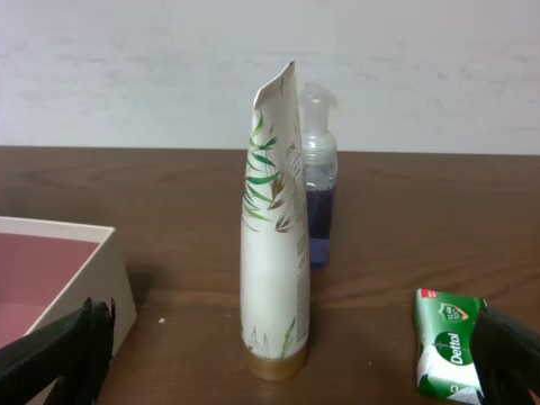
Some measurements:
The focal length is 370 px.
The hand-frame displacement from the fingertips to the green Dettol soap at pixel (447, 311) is 12.4 cm to the right, 13.0 cm down and 15.7 cm forward.
